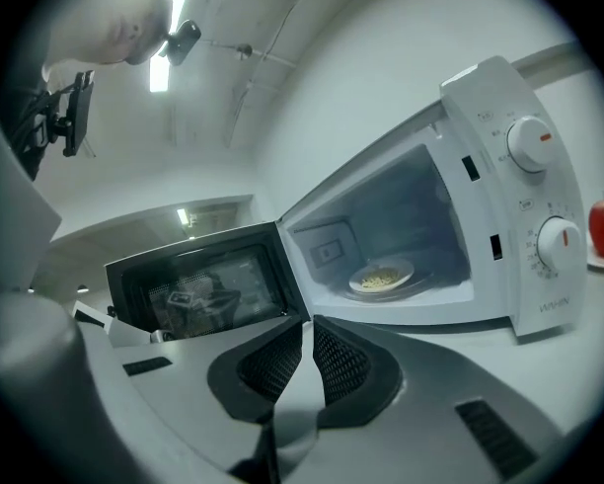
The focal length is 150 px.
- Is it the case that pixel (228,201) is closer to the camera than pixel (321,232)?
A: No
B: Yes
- A: No
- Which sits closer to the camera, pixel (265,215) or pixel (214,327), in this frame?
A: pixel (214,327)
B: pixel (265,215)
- A: pixel (214,327)
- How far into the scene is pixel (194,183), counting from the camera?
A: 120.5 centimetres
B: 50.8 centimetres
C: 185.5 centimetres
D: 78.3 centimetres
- C: 185.5 centimetres
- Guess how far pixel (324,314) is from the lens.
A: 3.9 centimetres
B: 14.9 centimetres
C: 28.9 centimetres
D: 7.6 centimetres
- C: 28.9 centimetres
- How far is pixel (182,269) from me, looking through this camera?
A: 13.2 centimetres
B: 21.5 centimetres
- B: 21.5 centimetres
